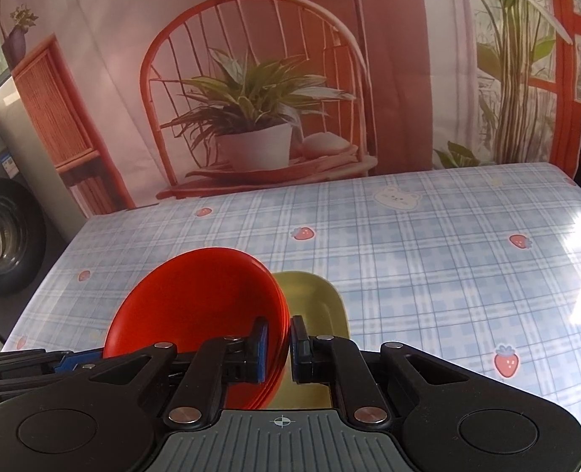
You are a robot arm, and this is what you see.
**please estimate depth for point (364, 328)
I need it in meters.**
Around 0.279 m.

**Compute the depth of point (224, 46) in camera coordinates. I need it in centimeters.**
Around 45.1 cm.

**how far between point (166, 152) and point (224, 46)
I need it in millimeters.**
Around 254 mm.

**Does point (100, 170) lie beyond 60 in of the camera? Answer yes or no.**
No.

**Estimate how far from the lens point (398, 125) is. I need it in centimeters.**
Around 54.0 cm.

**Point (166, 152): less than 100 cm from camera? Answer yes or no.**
Yes.

